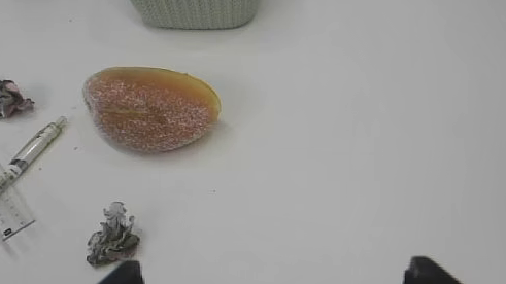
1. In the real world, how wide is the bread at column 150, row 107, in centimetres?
7.0 centimetres
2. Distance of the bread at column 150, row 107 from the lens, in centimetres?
39.0 centimetres
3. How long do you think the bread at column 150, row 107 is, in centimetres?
10.5 centimetres
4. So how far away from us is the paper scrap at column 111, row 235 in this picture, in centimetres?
35.9 centimetres
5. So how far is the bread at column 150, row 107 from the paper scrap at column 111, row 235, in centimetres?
10.1 centimetres
